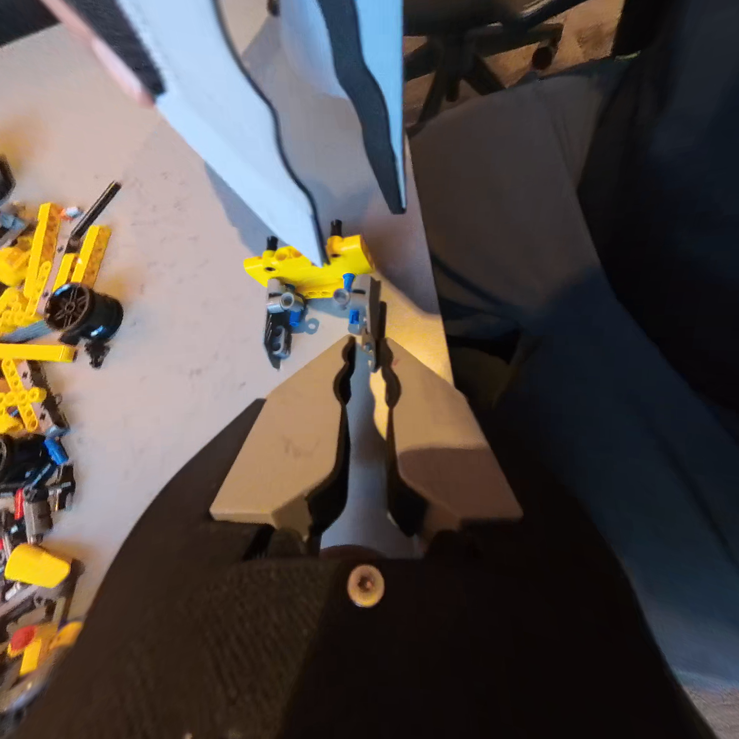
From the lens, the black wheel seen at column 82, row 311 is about 17.3cm away.
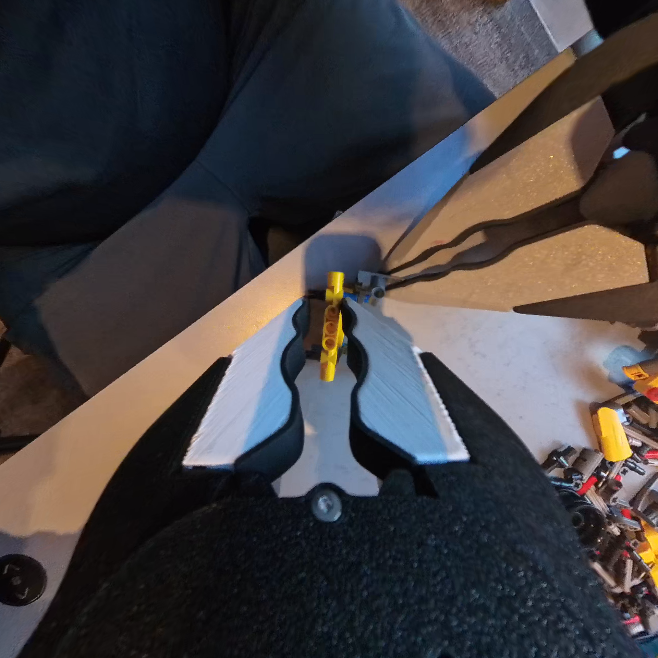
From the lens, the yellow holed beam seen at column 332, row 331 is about 14.6cm away.
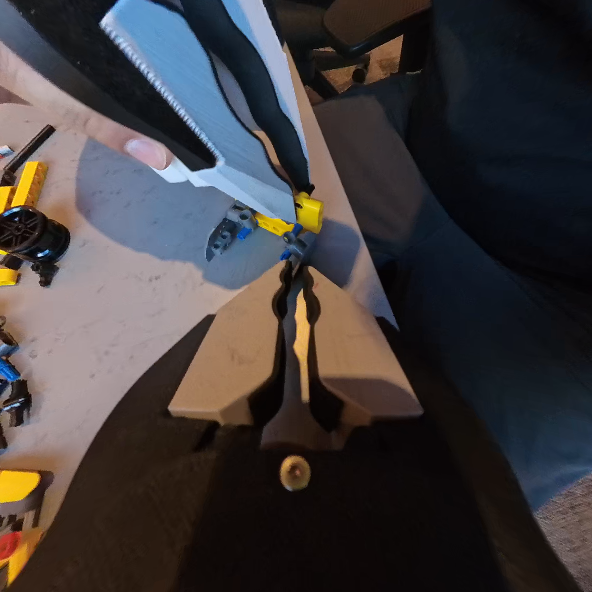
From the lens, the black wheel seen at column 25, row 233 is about 15.7cm away.
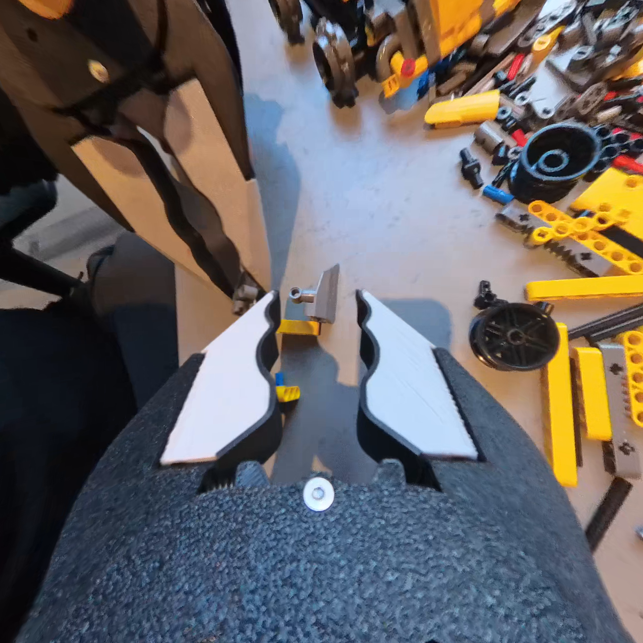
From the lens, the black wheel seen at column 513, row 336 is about 12.3cm away.
